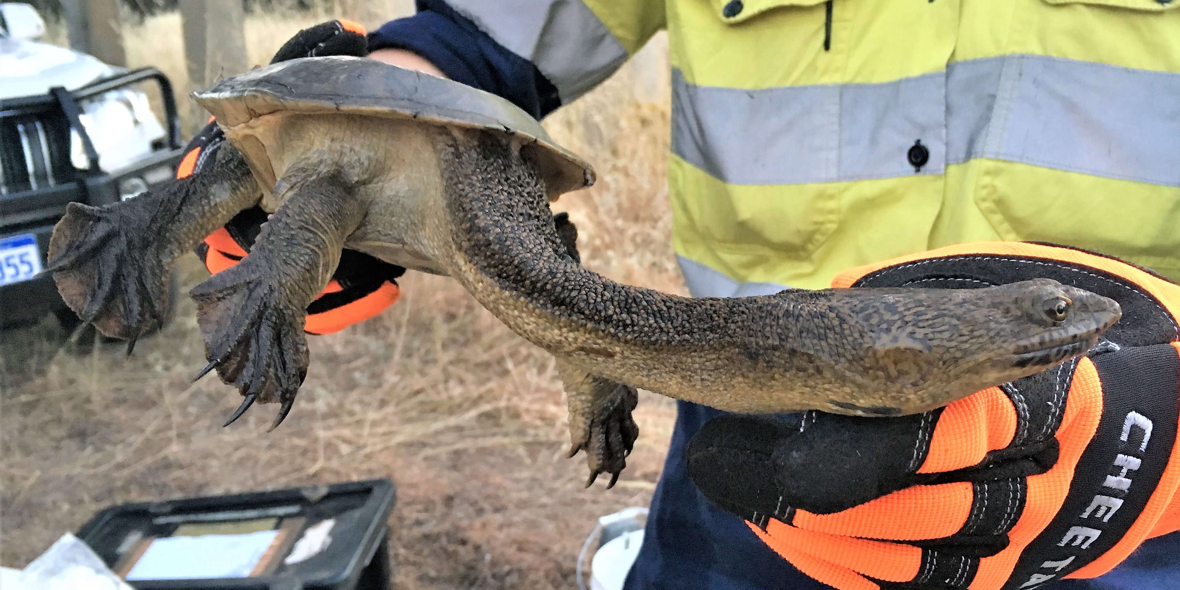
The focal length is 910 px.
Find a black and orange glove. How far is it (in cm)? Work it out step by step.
Position in the image: (239, 234)
Opposite edges: (280, 47), (322, 333)
Size in pixels = sqrt((322 - 280)^2 + (333 - 47)^2) = 289 px
True size ≈ 15.0 cm
Depth = focal length * true size / size in pixels = 910 * 15.0 / 289 = 47.2 cm
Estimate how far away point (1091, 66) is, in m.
0.400
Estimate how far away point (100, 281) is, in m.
0.428
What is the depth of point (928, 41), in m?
0.423
